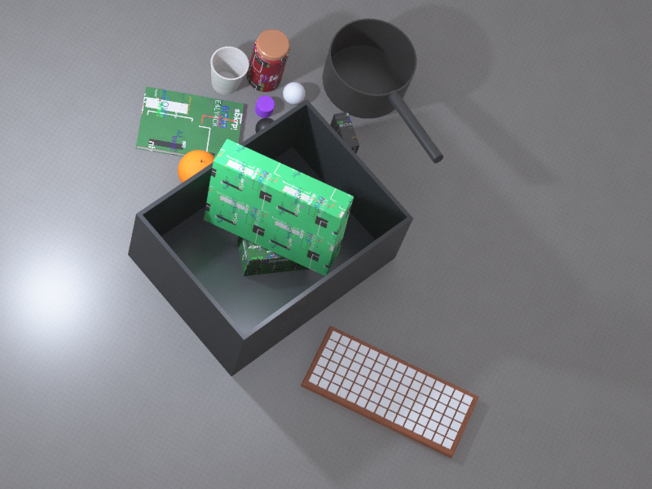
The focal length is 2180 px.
How far away does the keyboard at pixel (389,391) sit from the point where this was shot?
=> Approximately 12.9 feet.
How far away does the jar at pixel (268,60) sit from the point where this was shot?
=> Approximately 13.4 feet.
How far away does the box at pixel (277,207) sit from the point where this was shot?
=> Approximately 12.6 feet.
How far away does the ball at pixel (293,93) sit from the point where this was shot?
=> Approximately 13.6 feet.
